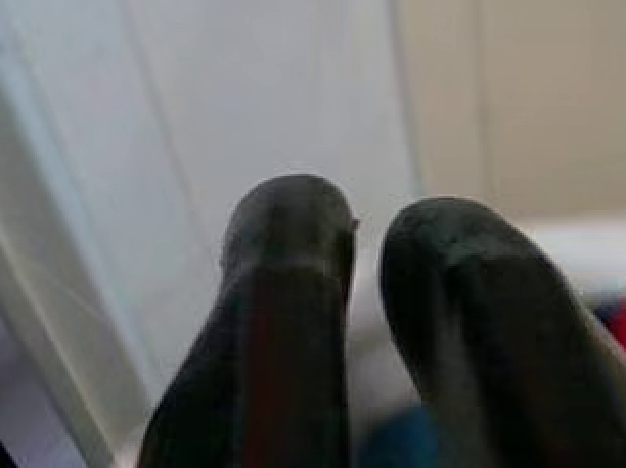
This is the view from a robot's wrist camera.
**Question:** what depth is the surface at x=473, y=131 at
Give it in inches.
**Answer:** 19.1 inches

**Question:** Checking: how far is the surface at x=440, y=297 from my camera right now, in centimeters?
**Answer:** 8.0 centimeters

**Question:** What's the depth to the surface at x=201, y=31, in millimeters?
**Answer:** 424 millimeters

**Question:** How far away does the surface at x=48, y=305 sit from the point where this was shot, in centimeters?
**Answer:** 52.7 centimeters

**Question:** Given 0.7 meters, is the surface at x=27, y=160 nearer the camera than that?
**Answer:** yes

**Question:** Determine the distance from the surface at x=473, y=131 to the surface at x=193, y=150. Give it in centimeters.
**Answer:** 16.5 centimeters

